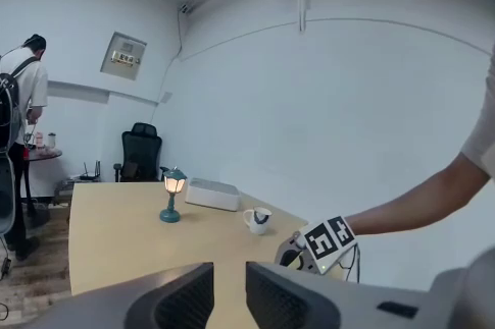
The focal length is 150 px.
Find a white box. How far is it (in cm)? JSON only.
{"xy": [212, 194], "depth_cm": 71.0}
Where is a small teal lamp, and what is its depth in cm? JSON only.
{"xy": [175, 177], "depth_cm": 48.2}
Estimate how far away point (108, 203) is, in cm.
51.7
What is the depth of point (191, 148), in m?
1.566
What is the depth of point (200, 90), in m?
1.468
